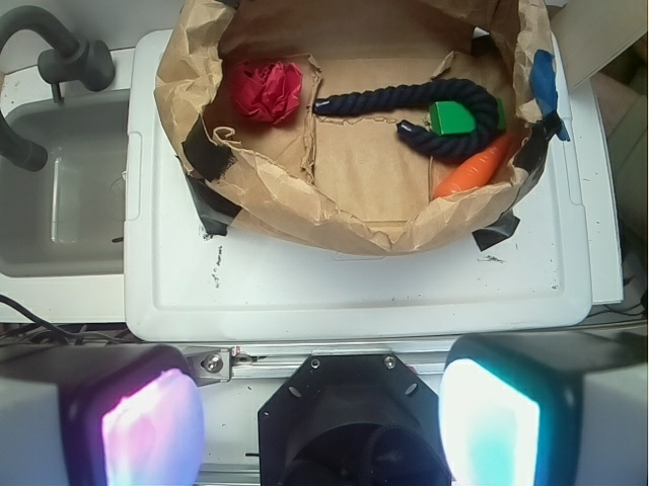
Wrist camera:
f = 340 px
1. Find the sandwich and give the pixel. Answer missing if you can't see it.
missing
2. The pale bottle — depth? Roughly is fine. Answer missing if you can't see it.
missing
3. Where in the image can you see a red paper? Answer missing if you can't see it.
(x=267, y=89)
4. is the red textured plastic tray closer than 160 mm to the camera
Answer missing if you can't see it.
missing
